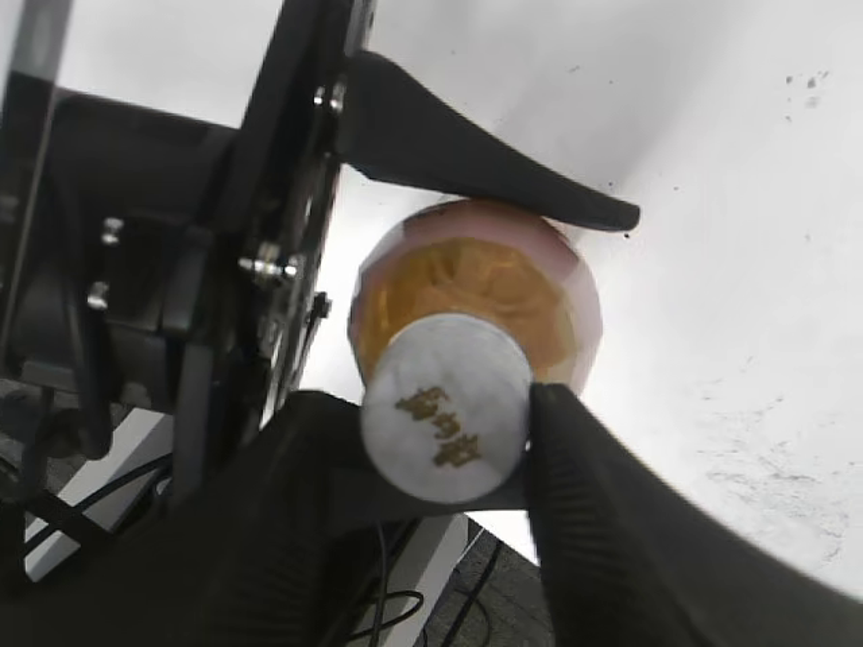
Vector, fingertips to the bottle, camera axes x right, y down, z forward, mm.
(10, -24, 20)
